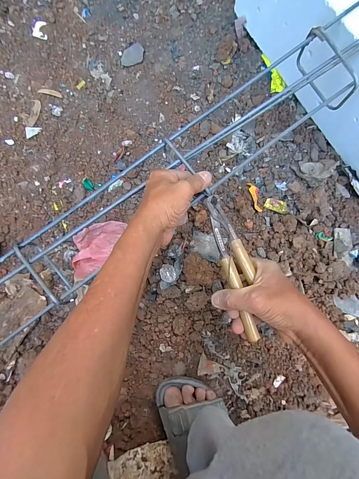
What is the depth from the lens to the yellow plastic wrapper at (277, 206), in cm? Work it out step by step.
Edges: (264, 203), (289, 210)
Actual span parallel to the image plane ≈ 6.0 cm
Span in the image = √((289 − 264)² + (210 − 203)²) = 26 px
Focal length ≈ 250 px
Depth = focal length × actual span ÷ span in the image = 250 × 6.0 ÷ 26 = 57.7 cm
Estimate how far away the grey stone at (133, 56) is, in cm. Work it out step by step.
Edges: (134, 43), (134, 65)
Actual span parallel to the image plane ≈ 5.7 cm
Span in the image = 65 − 43 = 22 px
Depth = focal length × actual span ÷ span in the image = 250 × 5.7 ÷ 22 = 64.8 cm
